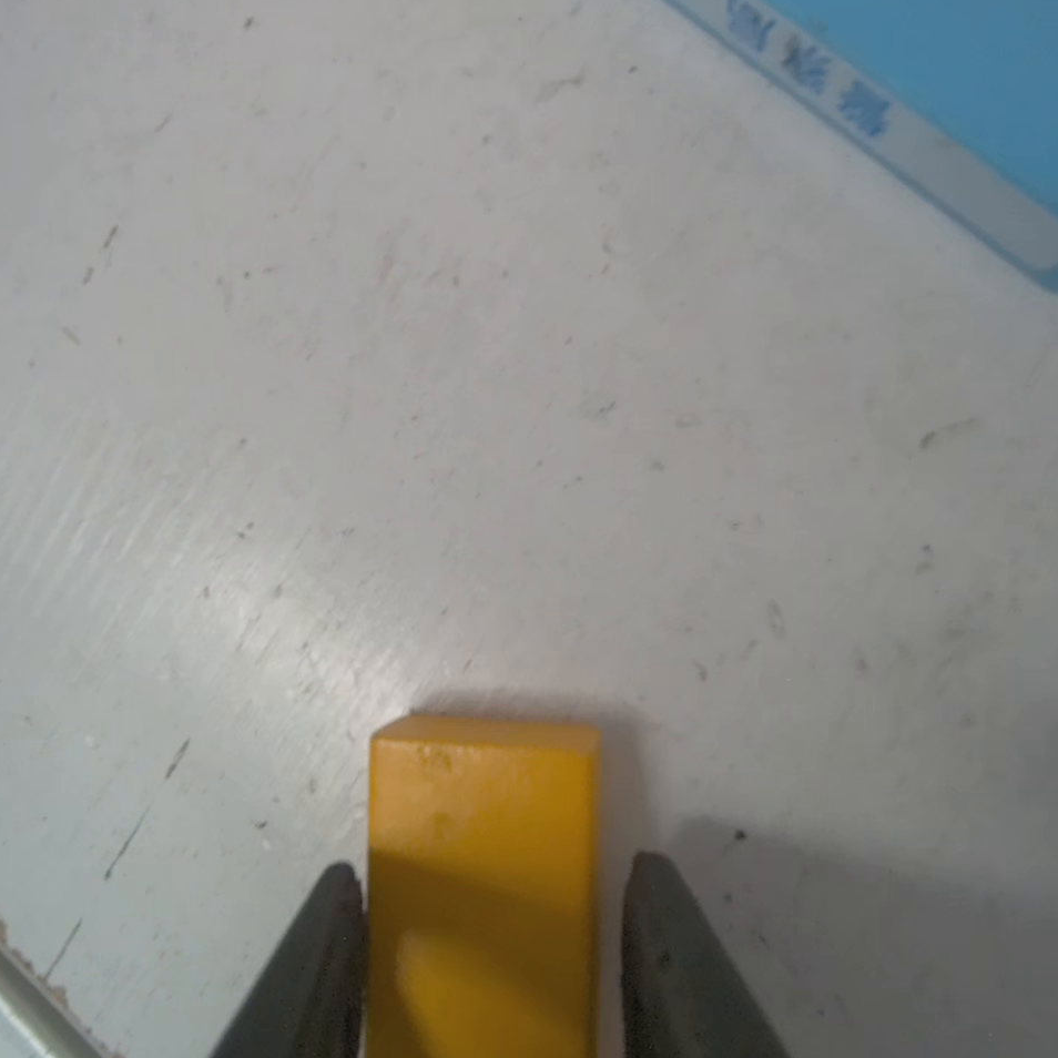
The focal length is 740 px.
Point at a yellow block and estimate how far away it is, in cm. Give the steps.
Location: (480, 819)
Edge pixels: (369, 913), (594, 916)
Apparent size = sqrt((594 - 369)**2 + (916 - 913)**2) = 225 px
Physical size ~ 2.4 cm
Depth = focal length * physical size / apparent size = 740 * 2.4 / 225 = 7.9 cm
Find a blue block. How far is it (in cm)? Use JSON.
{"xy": [1041, 70], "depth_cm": 8.3}
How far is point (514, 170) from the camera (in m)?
0.110
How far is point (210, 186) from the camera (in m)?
0.122
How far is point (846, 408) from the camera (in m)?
0.096
